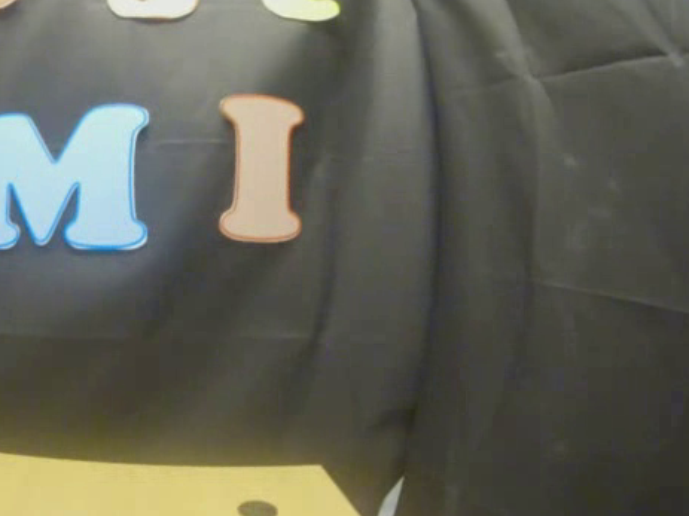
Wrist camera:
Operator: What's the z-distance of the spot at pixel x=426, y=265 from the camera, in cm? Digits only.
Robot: 89.7
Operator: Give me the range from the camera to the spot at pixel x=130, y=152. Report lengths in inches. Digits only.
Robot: 28.3
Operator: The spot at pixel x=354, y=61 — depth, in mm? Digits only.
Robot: 909
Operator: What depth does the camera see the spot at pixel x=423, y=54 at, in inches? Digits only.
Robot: 38.0
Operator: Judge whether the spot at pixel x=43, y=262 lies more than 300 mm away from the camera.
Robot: yes
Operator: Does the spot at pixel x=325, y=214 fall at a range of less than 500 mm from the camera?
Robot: no
